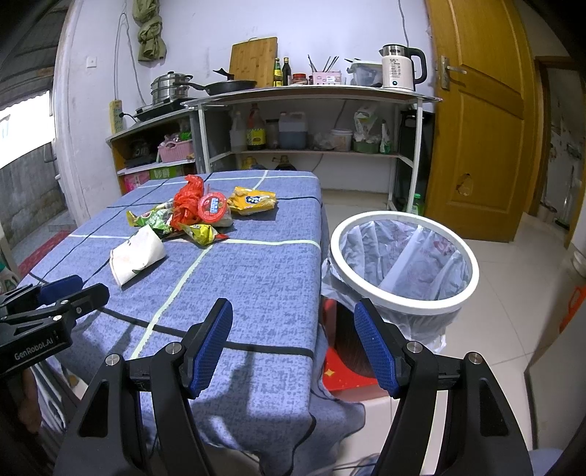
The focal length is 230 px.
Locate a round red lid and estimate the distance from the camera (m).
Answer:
[213, 206], 0.301 m

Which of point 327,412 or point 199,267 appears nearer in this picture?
point 327,412

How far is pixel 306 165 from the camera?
136.4 centimetres

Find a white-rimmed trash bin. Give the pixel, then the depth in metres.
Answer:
(403, 260), 0.401 metres

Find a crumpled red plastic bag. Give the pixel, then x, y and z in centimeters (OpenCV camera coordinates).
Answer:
(188,201), at (-15.4, -6.7, 30.6)

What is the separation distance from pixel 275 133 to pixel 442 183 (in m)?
0.95

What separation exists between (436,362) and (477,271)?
0.940ft

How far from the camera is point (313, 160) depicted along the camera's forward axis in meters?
1.34

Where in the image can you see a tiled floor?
[513, 311]

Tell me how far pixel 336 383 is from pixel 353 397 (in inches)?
3.80

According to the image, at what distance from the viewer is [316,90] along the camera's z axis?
79.3 cm

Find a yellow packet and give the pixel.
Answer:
(252, 200)

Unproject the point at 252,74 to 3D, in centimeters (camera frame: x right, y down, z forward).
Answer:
(-23.3, -101.9, 103.3)

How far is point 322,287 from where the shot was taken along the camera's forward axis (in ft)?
1.03

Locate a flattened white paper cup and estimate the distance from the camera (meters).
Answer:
[136,253], 0.240 meters

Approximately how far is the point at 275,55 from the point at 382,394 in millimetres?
1620

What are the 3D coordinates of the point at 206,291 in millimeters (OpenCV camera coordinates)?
(-88, 46, 218)

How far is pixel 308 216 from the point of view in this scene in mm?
355

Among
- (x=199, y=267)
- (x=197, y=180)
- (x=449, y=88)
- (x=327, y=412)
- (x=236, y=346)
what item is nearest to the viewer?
(x=327, y=412)

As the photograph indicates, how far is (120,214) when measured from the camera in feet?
1.39

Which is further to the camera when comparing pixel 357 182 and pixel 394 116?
pixel 357 182

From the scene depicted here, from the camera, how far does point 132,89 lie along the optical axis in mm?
984

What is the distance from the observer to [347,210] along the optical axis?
54.49 inches
